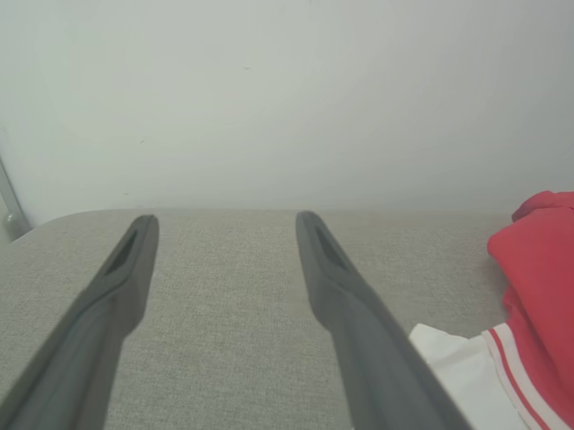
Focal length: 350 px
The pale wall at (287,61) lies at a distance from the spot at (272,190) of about 229 millimetres.
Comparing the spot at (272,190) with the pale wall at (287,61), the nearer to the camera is the pale wall at (287,61).
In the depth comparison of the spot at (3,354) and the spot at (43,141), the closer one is the spot at (3,354).
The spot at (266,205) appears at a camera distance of 671 millimetres.
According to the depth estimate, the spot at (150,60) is 555 millimetres from the camera.
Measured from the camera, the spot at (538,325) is 250 millimetres away.
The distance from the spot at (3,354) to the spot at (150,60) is 484 millimetres.
